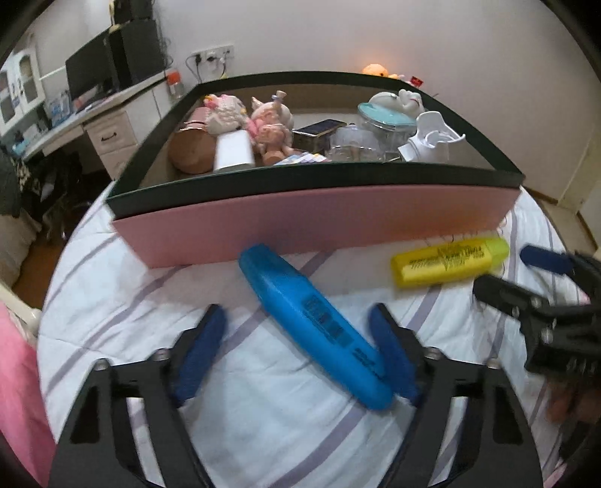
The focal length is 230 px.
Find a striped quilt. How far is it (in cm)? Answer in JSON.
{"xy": [112, 285], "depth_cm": 11.7}
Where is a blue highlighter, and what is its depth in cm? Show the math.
Location: (311, 323)
Edges: (304, 351), (340, 312)
Apparent span = sqrt((340 - 304)**2 + (351 - 312)**2) = 53 px
Physical span ~ 2.3 cm
Depth = focal length * physical span / apparent span = 230 * 2.3 / 53 = 10.0 cm
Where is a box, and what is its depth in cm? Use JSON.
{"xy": [315, 221], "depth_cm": 11.4}
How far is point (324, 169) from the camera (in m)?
0.093
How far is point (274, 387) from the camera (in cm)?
8.9
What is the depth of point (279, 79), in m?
0.233
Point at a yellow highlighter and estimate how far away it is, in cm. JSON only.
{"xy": [448, 260], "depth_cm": 11.6}
